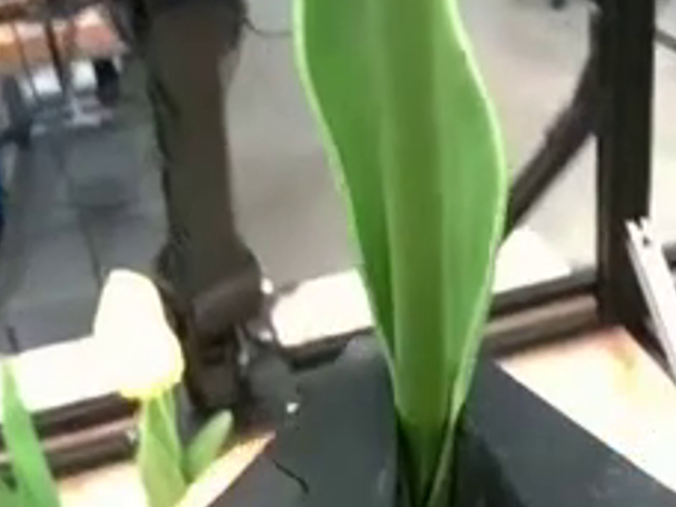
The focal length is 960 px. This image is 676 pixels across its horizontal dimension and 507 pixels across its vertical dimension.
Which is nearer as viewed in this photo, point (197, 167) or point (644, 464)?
point (197, 167)

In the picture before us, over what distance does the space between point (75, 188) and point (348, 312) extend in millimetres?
2024

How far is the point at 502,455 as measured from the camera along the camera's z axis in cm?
7.6

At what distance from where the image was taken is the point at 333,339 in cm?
88.9

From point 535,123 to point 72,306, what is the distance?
64.85 inches

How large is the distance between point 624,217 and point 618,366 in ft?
0.422

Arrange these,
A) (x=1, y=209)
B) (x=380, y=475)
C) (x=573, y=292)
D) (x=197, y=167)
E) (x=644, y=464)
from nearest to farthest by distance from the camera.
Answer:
(x=380, y=475), (x=197, y=167), (x=644, y=464), (x=573, y=292), (x=1, y=209)

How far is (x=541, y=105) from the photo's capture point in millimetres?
3265

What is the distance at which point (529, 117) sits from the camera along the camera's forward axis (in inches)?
125.45

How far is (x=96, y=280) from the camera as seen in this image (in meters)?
2.361

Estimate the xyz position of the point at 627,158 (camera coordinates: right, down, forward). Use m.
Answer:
(0.236, -0.078, 0.784)

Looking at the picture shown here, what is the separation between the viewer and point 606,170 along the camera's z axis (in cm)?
79.1

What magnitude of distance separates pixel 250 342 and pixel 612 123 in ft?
1.179

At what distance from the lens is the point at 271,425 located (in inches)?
32.07

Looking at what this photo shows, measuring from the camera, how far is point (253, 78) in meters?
3.832

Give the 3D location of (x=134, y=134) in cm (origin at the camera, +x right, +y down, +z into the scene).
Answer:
(-63.4, -37.2, 298.7)

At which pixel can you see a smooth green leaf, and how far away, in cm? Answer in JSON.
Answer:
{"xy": [398, 90], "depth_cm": 8.8}

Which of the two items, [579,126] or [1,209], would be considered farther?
[1,209]
